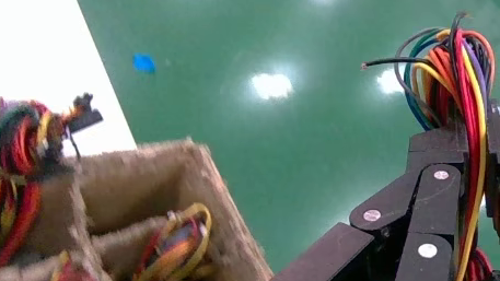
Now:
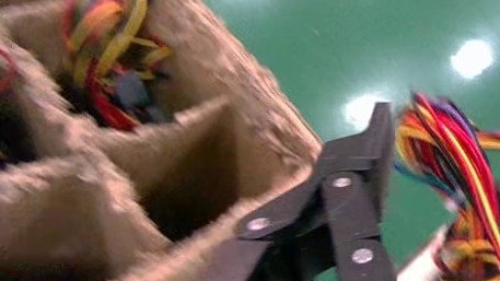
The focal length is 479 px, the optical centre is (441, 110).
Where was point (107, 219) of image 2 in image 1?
out of view
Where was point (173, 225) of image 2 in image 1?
out of view
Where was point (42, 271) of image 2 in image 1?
out of view
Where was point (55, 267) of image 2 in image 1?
out of view
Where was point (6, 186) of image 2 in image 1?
out of view
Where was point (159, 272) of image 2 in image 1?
out of view
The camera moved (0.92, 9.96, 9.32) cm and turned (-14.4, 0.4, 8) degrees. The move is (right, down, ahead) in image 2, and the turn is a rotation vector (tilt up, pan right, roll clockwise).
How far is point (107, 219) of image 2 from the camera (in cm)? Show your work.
In image 1: out of view, so can't triangulate
Depth by eye ~ 26.7 cm
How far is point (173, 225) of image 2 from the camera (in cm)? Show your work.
In image 1: out of view, so can't triangulate
Depth by eye ~ 39.0 cm
